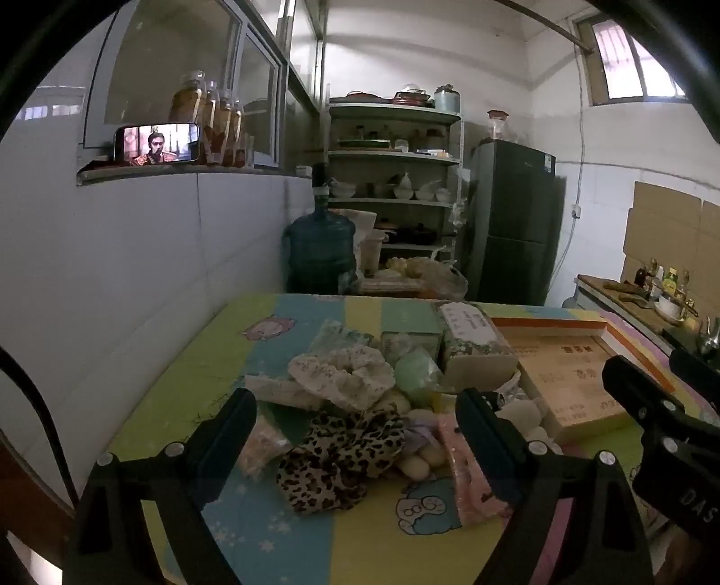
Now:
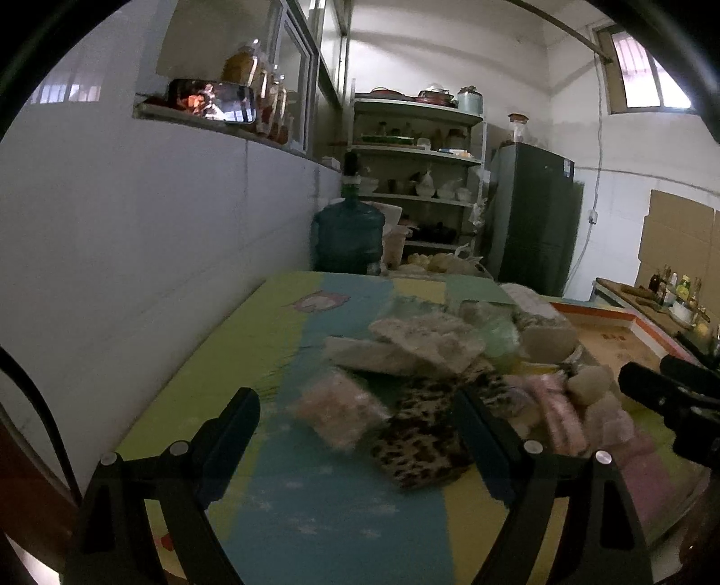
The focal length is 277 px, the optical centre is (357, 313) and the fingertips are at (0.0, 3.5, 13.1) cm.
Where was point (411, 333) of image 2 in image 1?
[316, 373]
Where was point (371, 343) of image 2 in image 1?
[281, 382]
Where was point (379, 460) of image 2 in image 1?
[280, 485]
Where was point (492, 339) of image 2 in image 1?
[406, 373]
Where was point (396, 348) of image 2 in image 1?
[301, 388]
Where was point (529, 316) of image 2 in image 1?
[459, 344]
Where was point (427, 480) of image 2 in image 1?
[315, 508]
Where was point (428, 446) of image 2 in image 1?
[317, 479]
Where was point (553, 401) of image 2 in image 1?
[459, 442]
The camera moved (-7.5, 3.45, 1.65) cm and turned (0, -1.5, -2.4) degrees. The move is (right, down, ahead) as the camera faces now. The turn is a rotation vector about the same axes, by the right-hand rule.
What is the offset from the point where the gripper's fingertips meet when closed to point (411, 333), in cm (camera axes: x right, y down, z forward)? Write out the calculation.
In image 1: (316, 373)
Lens distortion: small
Corrected for the turn = (316, 373) rotated by (0, 1.5, 2.4) degrees = (321, 371)
Parallax in x = 321 - 411 = -90 px
Pixels from centre = 321 - 357 = -36 px
Depth = (focal length * move right - pixels from centre * move ahead) / parallax = (277 * (-7.5) - (-36) * 1.65) / (-90) = (-2077.5 - (-59.4)) / (-90) = -2018.1 / (-90) = 22.4 cm
Right of the camera = (x - centre x) * depth / focal length = (411 - 357) * 22.4 / 277 = 4.4 cm
Down from the camera = (y - centre y) * depth / focal length = (333 - 313) * 22.4 / 277 = 1.6 cm
Offset = (right, down, depth) - fingertips = (4.4, 1.6, 22.4) - (0.0, 3.5, 13.1) = (4.4, -1.9, 9.3) cm
Would the fingertips close on that exact spot? no
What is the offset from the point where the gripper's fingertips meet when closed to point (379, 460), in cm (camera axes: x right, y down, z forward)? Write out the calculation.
In image 1: (280, 485)
Lens distortion: too large to triangulate
Estimated depth: about 16.3 cm
Right of the camera: about 1.5 cm
Down from the camera: about 9.6 cm
Offset = (right, down, depth) - fingertips = (1.5, 9.6, 16.3) - (0.0, 3.5, 13.1) = (1.5, 6.1, 3.2) cm
Would the fingertips close on that exact spot? no
